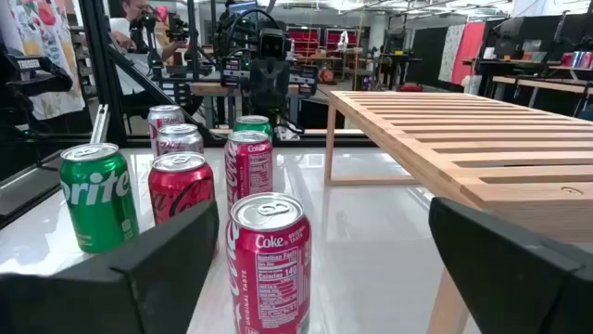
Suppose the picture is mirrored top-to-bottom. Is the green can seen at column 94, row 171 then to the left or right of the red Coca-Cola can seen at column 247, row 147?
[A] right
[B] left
B
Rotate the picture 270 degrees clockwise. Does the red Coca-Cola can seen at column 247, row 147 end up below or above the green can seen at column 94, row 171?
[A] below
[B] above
B
